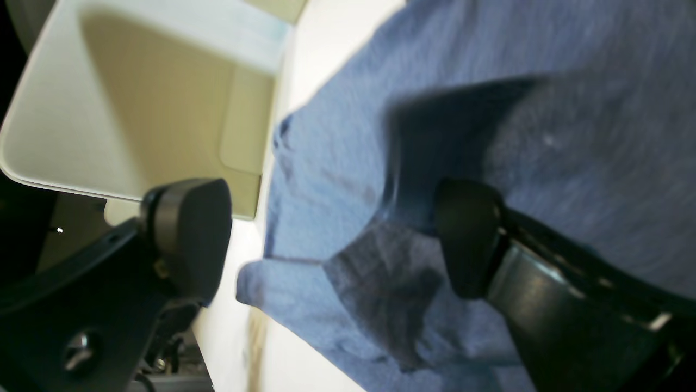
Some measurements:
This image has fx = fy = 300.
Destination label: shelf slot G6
Q: what depth is point (624, 117) at
A: 12.2 centimeters.
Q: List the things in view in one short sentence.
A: A rumpled blue cloth, a pale object with a rounded corner, and two dark gripper fingers are in view.
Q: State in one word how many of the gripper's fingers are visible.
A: Two
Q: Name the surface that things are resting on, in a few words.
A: A white or cream flat surface
Q: how far away is the point at (136, 109) from the camera in this shot
A: 49.2 centimeters.
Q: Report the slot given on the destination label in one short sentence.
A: The destination is shelf slot G6.
Q: how far is it point (624, 117) to the point at (136, 109)
A: 60.5 centimeters.
